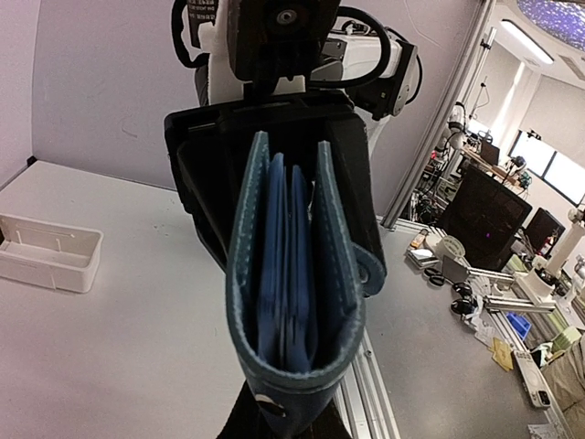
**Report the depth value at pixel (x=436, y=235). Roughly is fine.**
37 inches

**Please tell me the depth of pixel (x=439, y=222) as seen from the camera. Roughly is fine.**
79 inches

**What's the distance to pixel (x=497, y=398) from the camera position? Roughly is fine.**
18 inches

